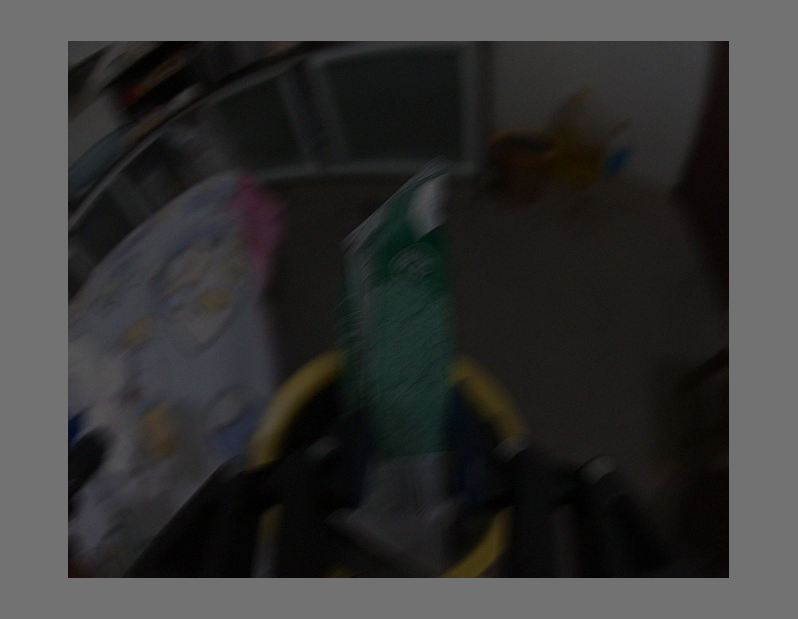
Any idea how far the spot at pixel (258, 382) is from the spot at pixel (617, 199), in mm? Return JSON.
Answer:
{"result_mm": 1598}
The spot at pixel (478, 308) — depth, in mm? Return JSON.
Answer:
{"result_mm": 886}
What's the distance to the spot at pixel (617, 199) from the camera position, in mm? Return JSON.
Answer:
{"result_mm": 1092}
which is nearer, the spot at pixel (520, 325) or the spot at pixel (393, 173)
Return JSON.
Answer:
{"result": "spot at pixel (520, 325)"}
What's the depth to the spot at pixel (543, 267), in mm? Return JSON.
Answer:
{"result_mm": 932}
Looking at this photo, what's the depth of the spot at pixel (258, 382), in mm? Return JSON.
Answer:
{"result_mm": 347}
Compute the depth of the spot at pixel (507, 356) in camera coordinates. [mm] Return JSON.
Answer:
{"result_mm": 783}
